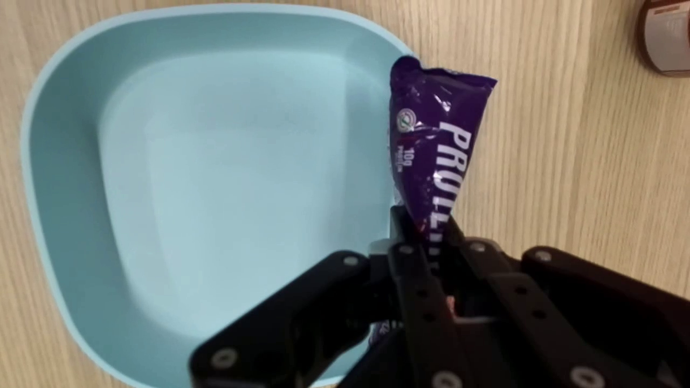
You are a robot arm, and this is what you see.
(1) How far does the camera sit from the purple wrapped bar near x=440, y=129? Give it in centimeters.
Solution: 13.7 centimeters
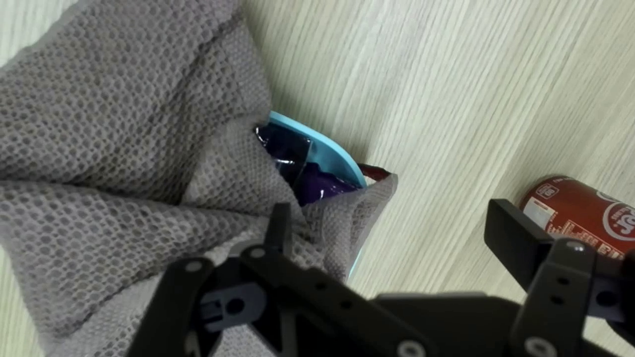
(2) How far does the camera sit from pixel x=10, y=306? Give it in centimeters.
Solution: 24.7 centimeters
